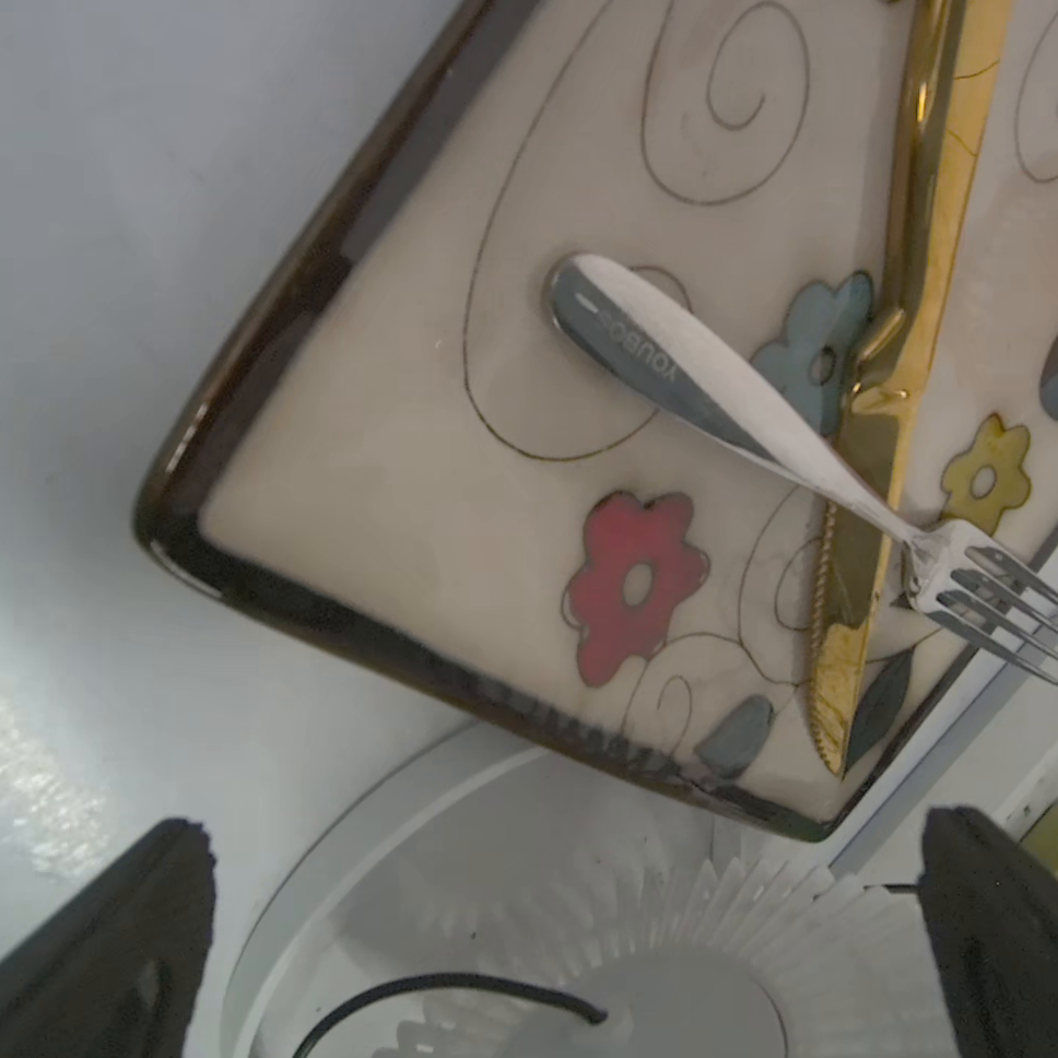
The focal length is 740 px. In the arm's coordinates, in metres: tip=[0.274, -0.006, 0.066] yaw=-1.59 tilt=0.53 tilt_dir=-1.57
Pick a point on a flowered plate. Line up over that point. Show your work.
Flowered plate: pixel (412, 489)
Going straight down, the gripper lands at: (412, 655)
Offset right in the image ≈ 0.002 m
Offset up in the image ≈ 0.029 m
Image right, in the arm's axes = (cos(yaw), sin(yaw)) = (cos(-1.59), sin(-1.59)) = (-0.019, -1.000)
Image up, in the arm's axes = (-sin(yaw), cos(yaw)) = (1.000, -0.019)
Move = offset right × image right + offset up × image up = 0.002 × (-0.019, -1.000) + 0.029 × (1.000, -0.019) = (0.029, -0.003) m
Target = tip + move = (0.274, -0.006) + (0.029, -0.003) = (0.303, -0.009) m
Distance to move = √(0.029² + (-0.003)²) = 0.029 m
Already lined up (within 0.02 m)? 0.029 ≥ 0.02, so no
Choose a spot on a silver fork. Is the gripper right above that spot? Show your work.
Silver fork: pixel (966, 579)
Going straight down, the gripper lands at: (412, 655)
Offset right in the image ≈ 0.153 m
Offset up in the image ≈ -0.037 m (as if seen from straight overhead; perspective puts the point's pixel above the landing spot)
Image right, in the arm's axes = (cos(yaw), sin(yaw)) = (cos(-1.59), sin(-1.59)) = (-0.019, -1.000)
Image up, in the arm's axes = (-sin(yaw), cos(yaw)) = (1.000, -0.019)
Move = offset right × image right + offset up × image up = 0.153 × (-0.019, -1.000) + (-0.037) × (1.000, -0.019) = (-0.040, -0.152) m
Target = tip + move = (0.274, -0.006) + (-0.040, -0.152) = (0.234, -0.158) m
Distance to move = √((-0.040)² + (-0.152)²) = 0.157 m
Lined up (within 0.02 m)? 0.157 ≥ 0.02, so no
